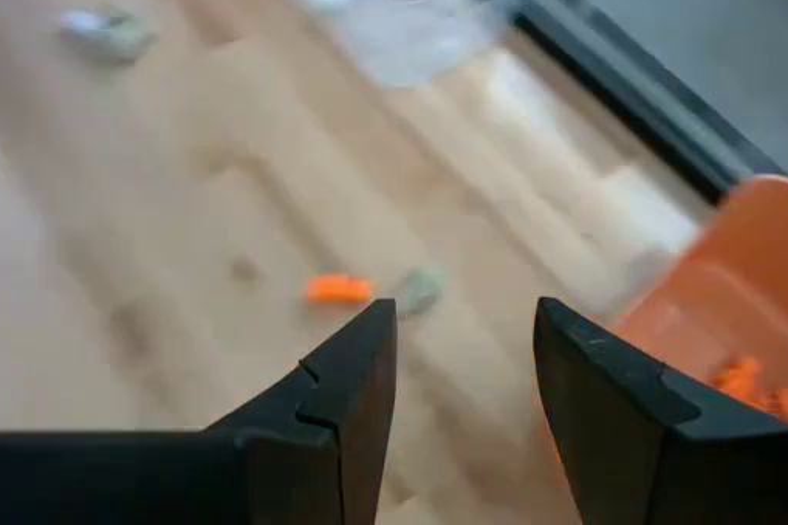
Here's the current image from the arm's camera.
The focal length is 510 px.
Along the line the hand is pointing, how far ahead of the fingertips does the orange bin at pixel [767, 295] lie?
0.183 m in the pointing direction.

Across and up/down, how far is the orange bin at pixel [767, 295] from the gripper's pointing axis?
Move the gripper 0.199 m to the right and 0.083 m down.

